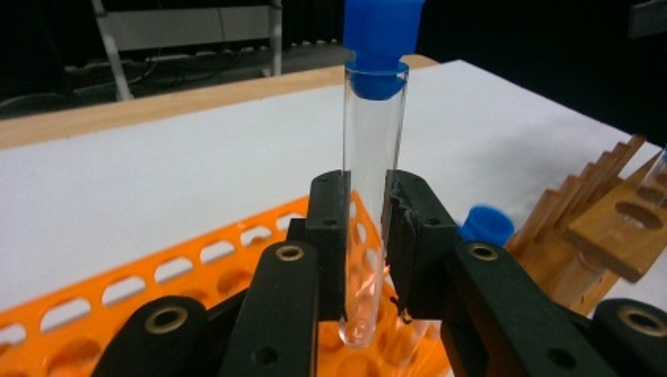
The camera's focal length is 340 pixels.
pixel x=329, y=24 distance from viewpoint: 95.5 inches
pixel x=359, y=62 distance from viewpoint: 2.5 inches
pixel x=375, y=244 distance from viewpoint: 3.3 inches
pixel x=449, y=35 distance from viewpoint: 47.9 inches
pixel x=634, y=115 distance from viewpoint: 30.7 inches
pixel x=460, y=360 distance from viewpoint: 2.7 inches
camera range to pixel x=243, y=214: 10.6 inches
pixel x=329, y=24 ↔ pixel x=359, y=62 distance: 103.5 inches
